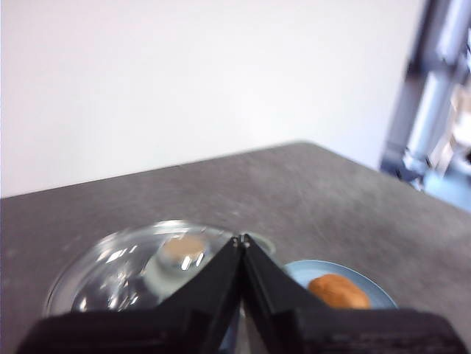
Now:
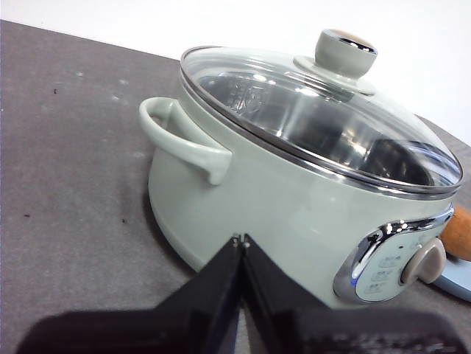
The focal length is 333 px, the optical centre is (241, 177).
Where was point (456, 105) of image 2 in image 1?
[329, 123]
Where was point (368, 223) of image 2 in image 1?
out of view
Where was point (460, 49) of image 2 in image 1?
[314, 83]
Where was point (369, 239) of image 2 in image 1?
out of view
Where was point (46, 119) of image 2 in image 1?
out of view
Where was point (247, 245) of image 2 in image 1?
on the gripper
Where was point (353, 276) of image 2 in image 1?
out of view
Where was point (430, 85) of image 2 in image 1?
[301, 117]
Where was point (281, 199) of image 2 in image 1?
out of view
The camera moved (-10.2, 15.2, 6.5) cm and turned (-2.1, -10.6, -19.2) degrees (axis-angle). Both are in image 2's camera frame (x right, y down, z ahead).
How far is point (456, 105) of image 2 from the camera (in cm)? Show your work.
In image 1: (329, 123)
Lens distortion: small
With the camera's turn undone = (329, 123) rotated by (2.1, 10.6, 19.2) degrees = (415, 151)
Parallax in y = 151 - 105 = 46 px
Pixels from centre = 151 - 177 = -26 px
Depth = (focal length * move down - pixels from centre * move ahead) / parallax = (333 * 15.2 - (-26) * 6.5) / 46 = (5061.6 - (-169)) / 46 = 5230.6 / 46 = 113.7 cm
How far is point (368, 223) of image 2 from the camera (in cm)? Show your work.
In image 1: out of view, so can't triangulate
Estimated depth ≈ 20.0 cm
